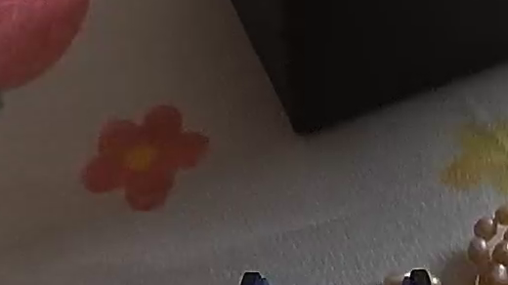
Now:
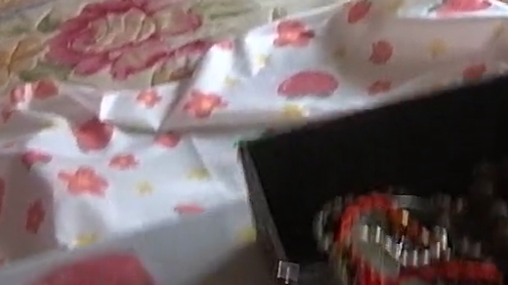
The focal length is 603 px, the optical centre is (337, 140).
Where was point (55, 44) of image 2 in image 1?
out of view
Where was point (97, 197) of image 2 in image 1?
hidden
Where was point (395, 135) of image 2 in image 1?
out of view
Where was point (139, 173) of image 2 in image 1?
out of view
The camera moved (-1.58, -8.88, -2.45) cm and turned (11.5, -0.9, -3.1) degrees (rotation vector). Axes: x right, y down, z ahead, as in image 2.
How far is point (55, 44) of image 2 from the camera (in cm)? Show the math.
Same point in image 1: out of view, so can't triangulate
Estimated depth ≈ 94.1 cm
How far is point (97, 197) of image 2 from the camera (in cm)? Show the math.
Same point in image 1: hidden, so can't triangulate
Estimated depth ≈ 56.7 cm
